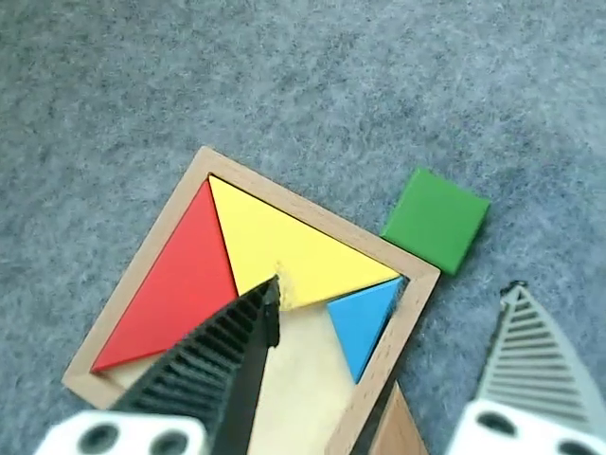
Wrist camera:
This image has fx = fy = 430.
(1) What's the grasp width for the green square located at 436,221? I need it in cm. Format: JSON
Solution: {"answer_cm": 3.5}
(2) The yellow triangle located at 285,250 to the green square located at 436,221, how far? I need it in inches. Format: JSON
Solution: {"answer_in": 2.6}
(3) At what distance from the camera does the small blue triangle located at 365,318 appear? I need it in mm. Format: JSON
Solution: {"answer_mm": 179}
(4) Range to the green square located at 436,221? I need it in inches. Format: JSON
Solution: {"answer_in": 7.3}
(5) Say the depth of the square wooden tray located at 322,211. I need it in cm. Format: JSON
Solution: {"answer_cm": 19.2}
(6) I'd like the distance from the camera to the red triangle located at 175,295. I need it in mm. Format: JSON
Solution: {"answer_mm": 188}
